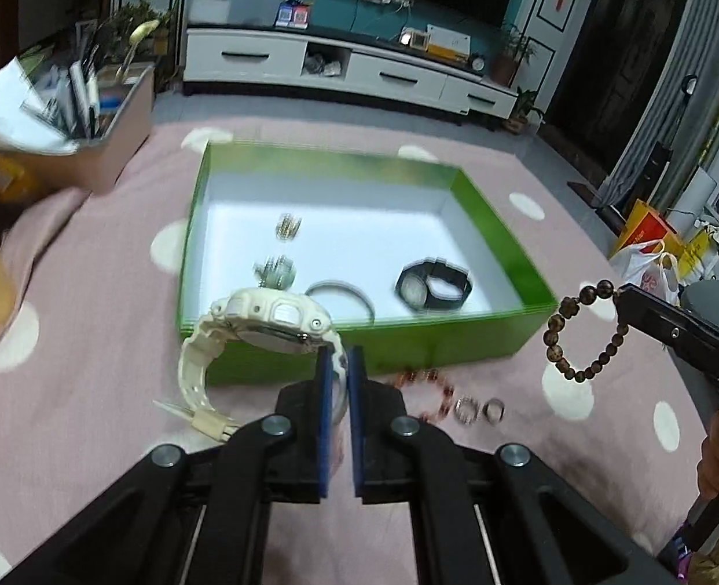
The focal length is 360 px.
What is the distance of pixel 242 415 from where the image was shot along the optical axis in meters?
0.214

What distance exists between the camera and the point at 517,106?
2.179 meters

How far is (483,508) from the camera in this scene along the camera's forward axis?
70 millimetres

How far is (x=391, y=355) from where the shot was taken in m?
0.235

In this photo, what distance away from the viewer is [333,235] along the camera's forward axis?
0.350m

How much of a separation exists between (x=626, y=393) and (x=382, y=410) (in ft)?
1.264

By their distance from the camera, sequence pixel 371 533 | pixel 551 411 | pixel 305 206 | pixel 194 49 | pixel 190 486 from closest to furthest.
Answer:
pixel 190 486 < pixel 371 533 < pixel 551 411 < pixel 305 206 < pixel 194 49

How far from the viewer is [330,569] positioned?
163 mm

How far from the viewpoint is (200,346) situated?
0.414 ft

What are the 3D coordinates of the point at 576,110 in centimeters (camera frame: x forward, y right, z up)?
(234.0, 190.4, 150.1)

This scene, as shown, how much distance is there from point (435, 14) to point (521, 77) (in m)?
0.885

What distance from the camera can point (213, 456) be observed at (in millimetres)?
76

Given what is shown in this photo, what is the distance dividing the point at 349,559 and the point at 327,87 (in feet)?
6.307

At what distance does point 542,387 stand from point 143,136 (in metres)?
0.550

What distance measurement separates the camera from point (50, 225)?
0.234 meters

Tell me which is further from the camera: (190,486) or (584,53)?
(584,53)

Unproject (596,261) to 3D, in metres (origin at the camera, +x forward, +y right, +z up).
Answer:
(0.485, 0.387, 0.043)

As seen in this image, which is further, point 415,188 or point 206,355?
point 415,188

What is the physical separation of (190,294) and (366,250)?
0.613 feet

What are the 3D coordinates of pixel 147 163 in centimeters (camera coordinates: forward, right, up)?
(35.4, -25.5, 15.3)

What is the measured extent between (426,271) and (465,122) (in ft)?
7.341

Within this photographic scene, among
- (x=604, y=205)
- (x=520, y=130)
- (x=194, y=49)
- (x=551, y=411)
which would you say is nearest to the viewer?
(x=551, y=411)

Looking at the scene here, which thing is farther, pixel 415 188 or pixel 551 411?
pixel 415 188
